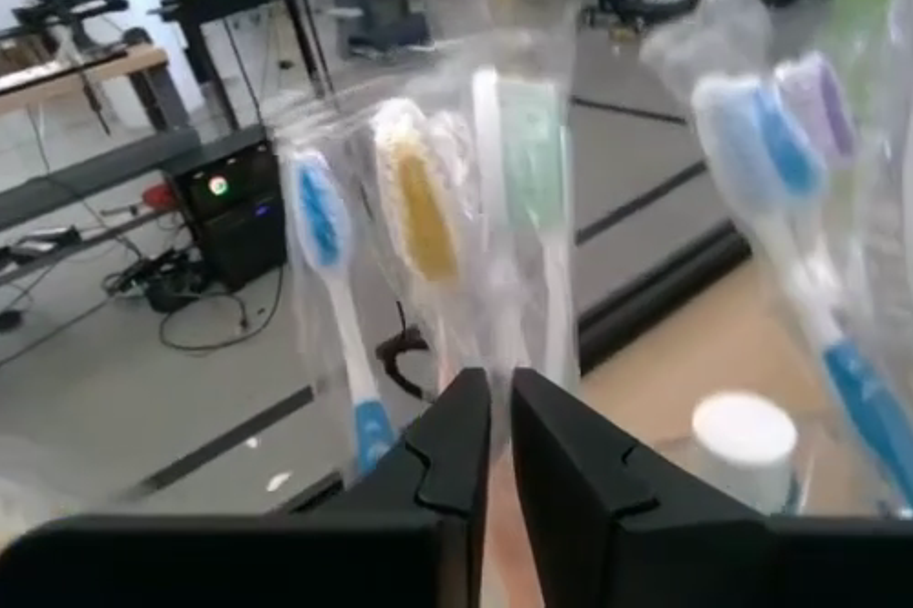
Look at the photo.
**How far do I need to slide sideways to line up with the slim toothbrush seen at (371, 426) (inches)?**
1.0in left

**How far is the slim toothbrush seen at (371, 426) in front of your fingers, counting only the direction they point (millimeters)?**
Approx. 27mm

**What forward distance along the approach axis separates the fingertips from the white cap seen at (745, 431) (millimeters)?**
Approx. 17mm

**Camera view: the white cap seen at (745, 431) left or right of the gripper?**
Right

